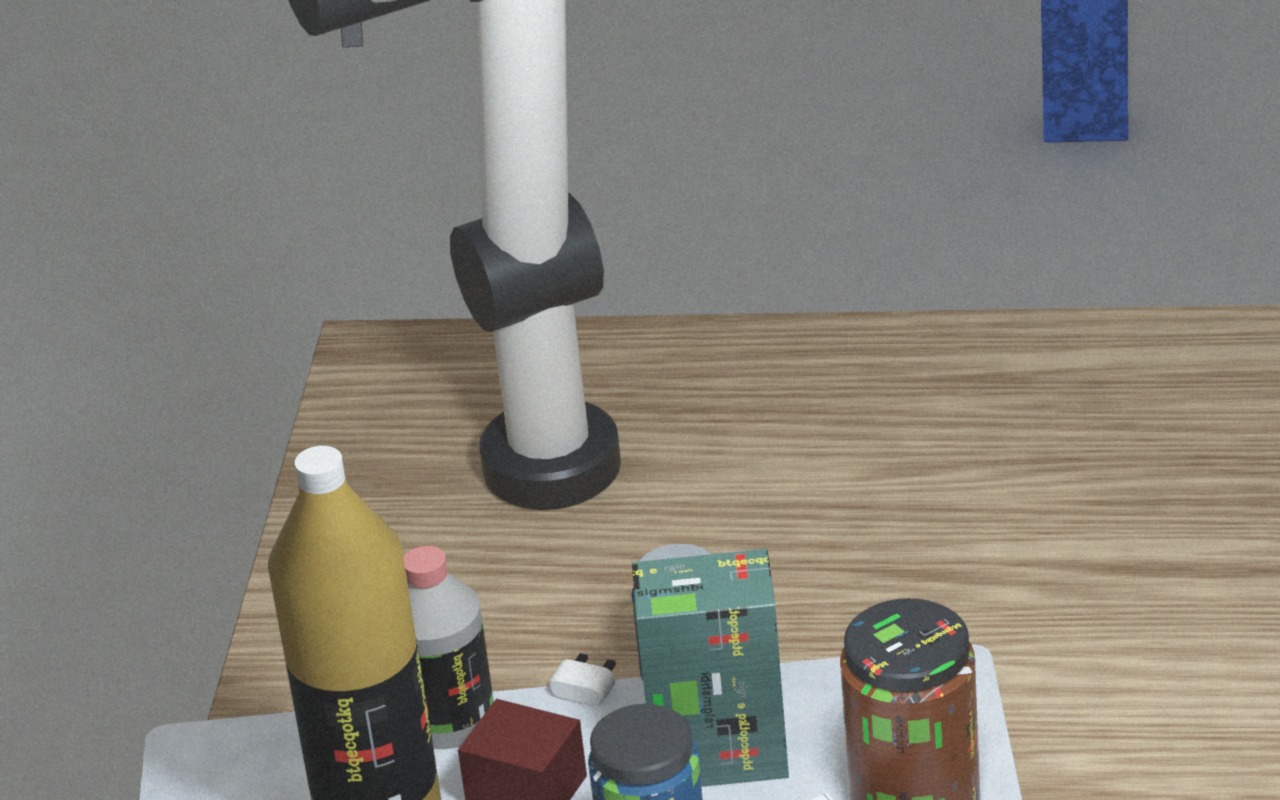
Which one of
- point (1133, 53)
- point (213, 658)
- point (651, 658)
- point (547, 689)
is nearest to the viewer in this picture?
point (651, 658)

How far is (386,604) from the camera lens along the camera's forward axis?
2276 millimetres

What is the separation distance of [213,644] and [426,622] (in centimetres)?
155.5

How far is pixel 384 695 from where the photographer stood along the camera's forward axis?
231.0 cm

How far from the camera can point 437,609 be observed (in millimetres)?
2422

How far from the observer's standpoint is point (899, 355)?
2826 millimetres

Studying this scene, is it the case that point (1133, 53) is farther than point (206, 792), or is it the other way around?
point (1133, 53)

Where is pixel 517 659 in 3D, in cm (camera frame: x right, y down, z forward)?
(-8.9, 18.9, 255.6)

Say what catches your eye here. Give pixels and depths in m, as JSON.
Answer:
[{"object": "jar", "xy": [644, 756], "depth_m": 2.261}, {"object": "charger", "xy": [583, 680], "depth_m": 2.497}]

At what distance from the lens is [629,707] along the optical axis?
7.550 ft

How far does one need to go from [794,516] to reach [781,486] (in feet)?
0.130

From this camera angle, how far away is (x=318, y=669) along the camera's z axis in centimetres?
229.2

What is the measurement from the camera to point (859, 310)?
171.79 inches

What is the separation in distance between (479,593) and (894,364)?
1.362 feet

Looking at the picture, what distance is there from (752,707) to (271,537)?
489mm

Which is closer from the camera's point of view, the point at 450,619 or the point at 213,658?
the point at 450,619

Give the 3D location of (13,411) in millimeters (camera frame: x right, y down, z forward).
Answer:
(-774, 14, 4341)

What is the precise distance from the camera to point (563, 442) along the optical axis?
8.818ft
